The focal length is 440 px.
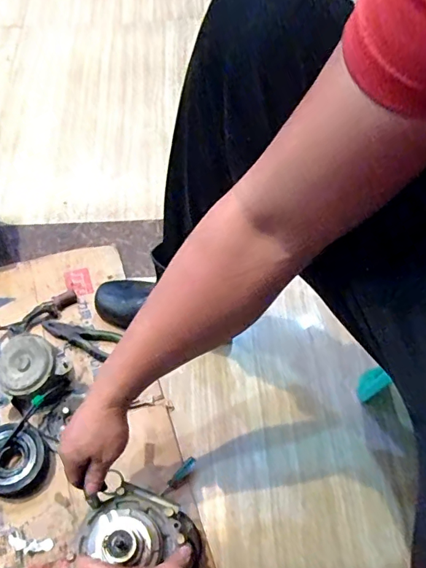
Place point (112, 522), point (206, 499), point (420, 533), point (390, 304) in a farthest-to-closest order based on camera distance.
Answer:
point (206, 499)
point (112, 522)
point (390, 304)
point (420, 533)

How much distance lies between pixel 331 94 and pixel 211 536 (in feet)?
1.771

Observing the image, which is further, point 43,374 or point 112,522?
point 43,374

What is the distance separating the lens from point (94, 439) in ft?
1.403

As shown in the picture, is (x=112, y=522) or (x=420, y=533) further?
(x=112, y=522)

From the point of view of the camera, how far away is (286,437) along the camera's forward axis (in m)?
0.676

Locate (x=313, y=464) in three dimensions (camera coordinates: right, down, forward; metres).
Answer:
(0.153, 0.277, 0.652)

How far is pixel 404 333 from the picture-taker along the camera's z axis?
39.3 centimetres

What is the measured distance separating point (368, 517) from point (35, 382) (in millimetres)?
527

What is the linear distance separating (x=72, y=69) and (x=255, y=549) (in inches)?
54.01

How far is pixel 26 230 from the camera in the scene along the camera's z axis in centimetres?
91.1

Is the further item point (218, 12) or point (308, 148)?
point (218, 12)

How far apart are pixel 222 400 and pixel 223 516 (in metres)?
0.185

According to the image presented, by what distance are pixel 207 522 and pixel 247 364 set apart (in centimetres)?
27.0

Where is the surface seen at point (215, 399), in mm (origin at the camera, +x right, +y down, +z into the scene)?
(3, 195, 715)

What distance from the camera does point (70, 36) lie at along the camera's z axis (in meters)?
1.468

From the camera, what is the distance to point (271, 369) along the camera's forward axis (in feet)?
2.472

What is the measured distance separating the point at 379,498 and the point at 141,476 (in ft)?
1.152

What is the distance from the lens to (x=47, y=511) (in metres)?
0.573

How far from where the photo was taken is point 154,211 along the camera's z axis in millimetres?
993

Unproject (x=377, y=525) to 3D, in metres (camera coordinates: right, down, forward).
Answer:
(0.236, 0.347, 0.603)

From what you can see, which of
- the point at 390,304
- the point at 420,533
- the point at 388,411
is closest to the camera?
the point at 420,533

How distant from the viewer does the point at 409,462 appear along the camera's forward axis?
25.78 inches
